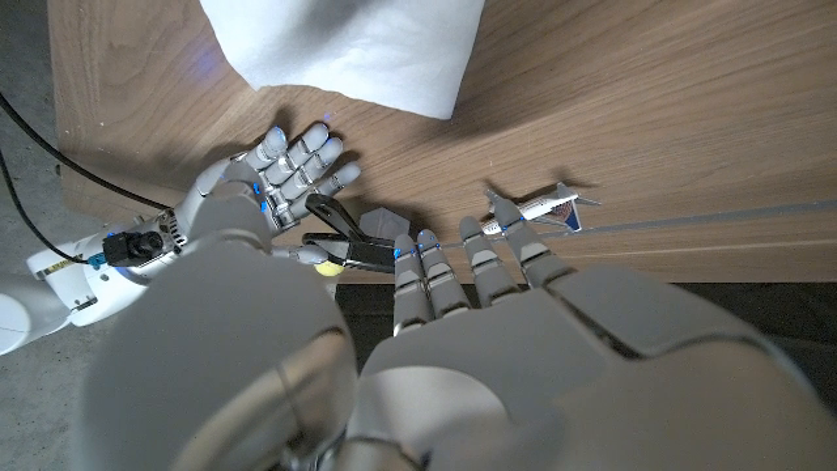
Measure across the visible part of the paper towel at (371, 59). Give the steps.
Actual size: about 15.3 cm
Edge pixels: (228, 59), (467, 59)
Apparent size = 467 - 228 = 239 px
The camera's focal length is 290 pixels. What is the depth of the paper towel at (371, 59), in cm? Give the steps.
Depth = focal length * actual size / apparent size = 290 * 15.3 / 239 = 18.6 cm
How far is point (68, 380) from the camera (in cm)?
70.9
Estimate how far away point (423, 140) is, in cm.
25.8
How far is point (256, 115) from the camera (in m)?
0.263
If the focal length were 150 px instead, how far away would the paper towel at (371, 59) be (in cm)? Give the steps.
Depth = focal length * actual size / apparent size = 150 * 15.3 / 239 = 9.6 cm
